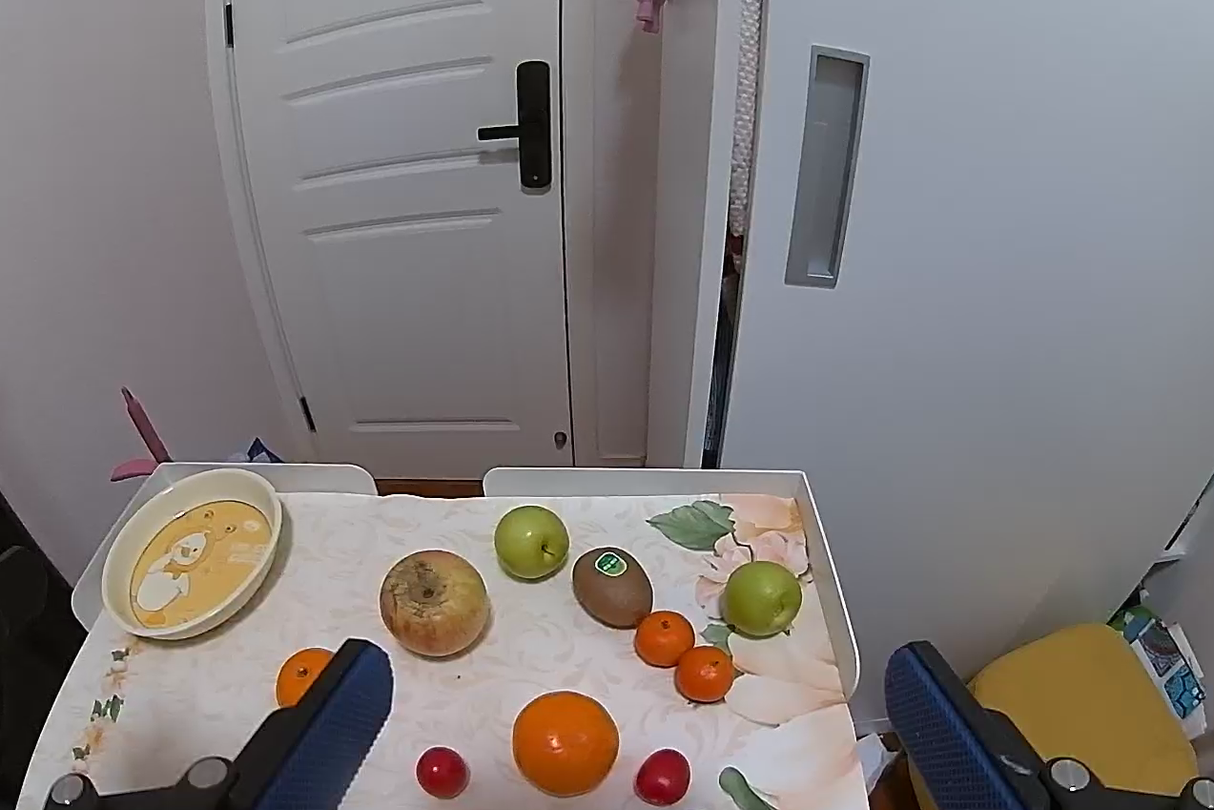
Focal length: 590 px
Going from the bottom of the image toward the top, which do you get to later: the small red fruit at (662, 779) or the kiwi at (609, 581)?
the kiwi
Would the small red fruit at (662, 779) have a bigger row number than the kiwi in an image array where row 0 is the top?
yes
